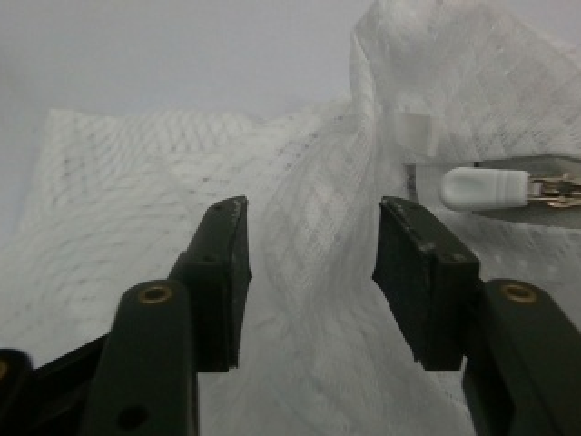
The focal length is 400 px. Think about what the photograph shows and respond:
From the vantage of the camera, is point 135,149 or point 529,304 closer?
point 529,304

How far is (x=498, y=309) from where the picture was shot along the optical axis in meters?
0.068

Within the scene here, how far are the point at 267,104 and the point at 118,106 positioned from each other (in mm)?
77

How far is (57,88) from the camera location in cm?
21.4

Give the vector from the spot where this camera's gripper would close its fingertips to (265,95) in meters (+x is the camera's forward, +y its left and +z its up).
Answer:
(0.086, 0.021, 0.070)

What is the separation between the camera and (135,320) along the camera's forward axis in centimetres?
6.5

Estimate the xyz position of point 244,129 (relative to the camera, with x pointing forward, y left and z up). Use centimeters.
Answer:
(18.8, 2.2, 4.2)

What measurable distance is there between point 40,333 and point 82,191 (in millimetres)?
66

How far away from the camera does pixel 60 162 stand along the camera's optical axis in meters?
0.188

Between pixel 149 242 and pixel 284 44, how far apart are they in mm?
129

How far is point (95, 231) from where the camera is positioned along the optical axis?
0.165 meters

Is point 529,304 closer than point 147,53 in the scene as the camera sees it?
Yes

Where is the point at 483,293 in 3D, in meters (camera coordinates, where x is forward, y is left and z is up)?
(0.072, -0.036, -0.014)

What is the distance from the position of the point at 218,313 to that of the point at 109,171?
0.136 m

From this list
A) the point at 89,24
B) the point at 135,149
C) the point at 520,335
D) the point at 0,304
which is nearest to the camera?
the point at 520,335

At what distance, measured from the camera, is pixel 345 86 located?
19.6cm

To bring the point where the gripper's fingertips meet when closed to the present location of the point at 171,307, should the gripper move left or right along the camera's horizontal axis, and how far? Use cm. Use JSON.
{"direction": "left", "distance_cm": 3.0}

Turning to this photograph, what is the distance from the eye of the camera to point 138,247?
0.161m

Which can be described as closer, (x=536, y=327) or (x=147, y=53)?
(x=536, y=327)

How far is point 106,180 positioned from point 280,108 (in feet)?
0.293

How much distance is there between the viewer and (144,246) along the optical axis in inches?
6.34

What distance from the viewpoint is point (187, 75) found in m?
0.208

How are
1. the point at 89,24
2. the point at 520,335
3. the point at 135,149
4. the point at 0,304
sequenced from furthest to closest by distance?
the point at 89,24 > the point at 135,149 > the point at 0,304 > the point at 520,335

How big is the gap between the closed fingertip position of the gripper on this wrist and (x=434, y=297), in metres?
0.042

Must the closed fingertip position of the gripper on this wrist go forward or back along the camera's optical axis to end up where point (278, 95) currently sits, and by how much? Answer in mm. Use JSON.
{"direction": "forward", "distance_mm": 85}

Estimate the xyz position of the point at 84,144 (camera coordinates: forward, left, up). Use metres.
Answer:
(0.192, 0.101, 0.036)
